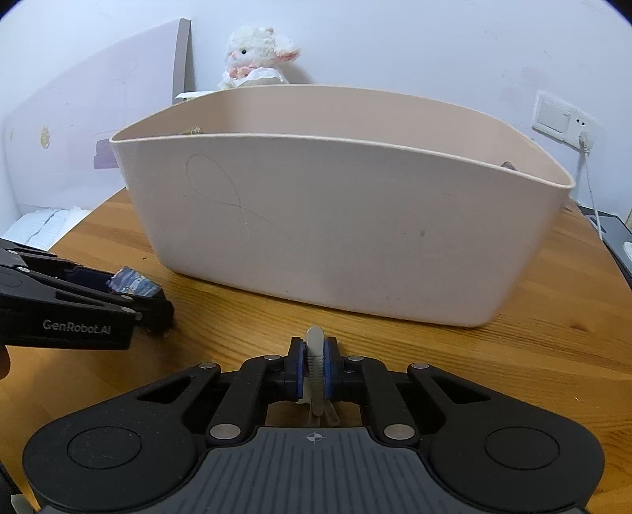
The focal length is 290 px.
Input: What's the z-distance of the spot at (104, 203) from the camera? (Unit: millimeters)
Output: approximately 324 millimeters
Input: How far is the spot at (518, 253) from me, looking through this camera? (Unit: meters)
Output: approximately 0.122 meters
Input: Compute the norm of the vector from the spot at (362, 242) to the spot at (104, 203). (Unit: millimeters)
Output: approximately 378 millimeters
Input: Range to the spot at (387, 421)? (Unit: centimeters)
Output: approximately 6.0 centimeters
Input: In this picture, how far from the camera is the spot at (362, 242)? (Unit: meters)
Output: approximately 0.138 meters
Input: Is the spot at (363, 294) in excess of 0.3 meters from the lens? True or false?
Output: false
